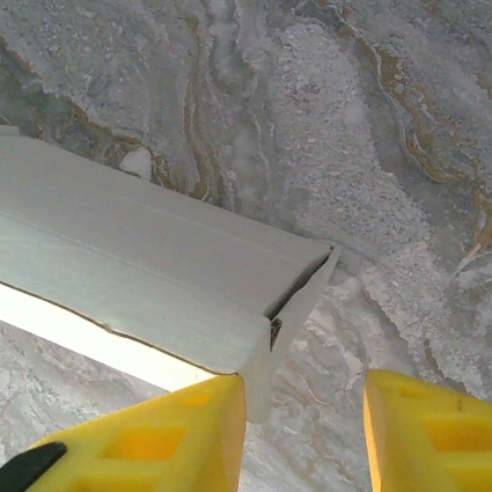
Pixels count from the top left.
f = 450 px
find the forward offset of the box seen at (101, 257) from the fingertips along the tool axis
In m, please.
roughly 0.048 m

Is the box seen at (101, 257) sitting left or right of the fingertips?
left

